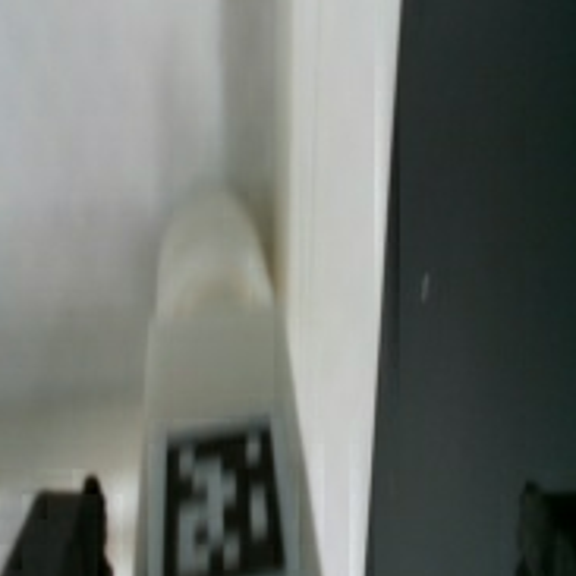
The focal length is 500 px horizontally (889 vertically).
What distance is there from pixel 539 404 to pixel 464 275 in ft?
0.166

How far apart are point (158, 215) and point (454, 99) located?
0.096 meters

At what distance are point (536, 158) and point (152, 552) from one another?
14.9 cm

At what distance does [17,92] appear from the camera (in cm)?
13.2

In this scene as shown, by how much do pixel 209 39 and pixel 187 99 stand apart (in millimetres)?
12

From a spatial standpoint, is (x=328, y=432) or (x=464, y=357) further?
(x=464, y=357)

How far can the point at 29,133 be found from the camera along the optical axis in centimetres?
13.5

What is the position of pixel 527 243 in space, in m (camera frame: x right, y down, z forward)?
(0.086, -0.009, 0.180)

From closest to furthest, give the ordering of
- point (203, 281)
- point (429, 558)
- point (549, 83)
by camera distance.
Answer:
point (203, 281) < point (549, 83) < point (429, 558)

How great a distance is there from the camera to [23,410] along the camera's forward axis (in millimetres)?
150

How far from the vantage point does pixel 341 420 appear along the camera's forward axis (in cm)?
14.7

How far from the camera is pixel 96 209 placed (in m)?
0.144

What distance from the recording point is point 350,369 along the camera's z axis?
0.144 metres

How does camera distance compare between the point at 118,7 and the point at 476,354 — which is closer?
the point at 118,7

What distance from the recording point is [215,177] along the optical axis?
149mm

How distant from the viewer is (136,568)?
0.277 ft

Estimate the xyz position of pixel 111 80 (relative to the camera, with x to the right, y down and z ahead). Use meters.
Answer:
(-0.049, -0.032, 0.136)

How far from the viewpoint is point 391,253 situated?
0.170 metres

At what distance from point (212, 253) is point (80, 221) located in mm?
44

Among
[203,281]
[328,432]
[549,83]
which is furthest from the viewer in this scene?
[549,83]

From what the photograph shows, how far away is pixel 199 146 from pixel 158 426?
0.199 ft

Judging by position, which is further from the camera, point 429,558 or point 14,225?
point 429,558

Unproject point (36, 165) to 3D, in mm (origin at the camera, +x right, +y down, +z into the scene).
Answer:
(-70, -19, 137)
